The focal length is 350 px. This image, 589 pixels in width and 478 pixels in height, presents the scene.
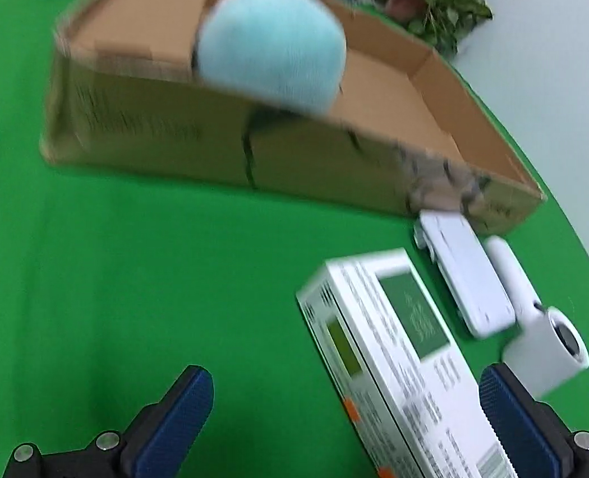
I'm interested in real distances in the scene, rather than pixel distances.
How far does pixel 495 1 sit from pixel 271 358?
1.303 meters

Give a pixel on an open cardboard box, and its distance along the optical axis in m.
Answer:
(147,126), 0.184 m

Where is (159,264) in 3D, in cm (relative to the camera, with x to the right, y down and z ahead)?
(-8.4, 1.4, 20.4)

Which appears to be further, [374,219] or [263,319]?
[374,219]

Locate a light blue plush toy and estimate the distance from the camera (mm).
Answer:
(272, 43), 184 mm

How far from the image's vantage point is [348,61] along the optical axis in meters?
0.501

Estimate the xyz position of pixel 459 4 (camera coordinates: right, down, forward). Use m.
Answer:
(0.501, -0.798, 0.854)

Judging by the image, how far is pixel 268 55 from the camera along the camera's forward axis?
0.608 ft

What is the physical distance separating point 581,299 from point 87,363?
67.3cm

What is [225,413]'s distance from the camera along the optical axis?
16.8 cm

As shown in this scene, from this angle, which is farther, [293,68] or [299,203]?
[299,203]

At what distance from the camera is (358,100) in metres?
0.431

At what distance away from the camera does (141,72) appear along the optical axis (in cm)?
15.5

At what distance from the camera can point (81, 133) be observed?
0.177 m

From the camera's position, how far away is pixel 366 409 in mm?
174

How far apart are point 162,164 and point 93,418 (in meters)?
0.158

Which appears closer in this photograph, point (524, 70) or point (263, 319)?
point (263, 319)

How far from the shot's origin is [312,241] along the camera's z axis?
10.36 inches

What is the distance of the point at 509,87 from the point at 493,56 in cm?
14.5
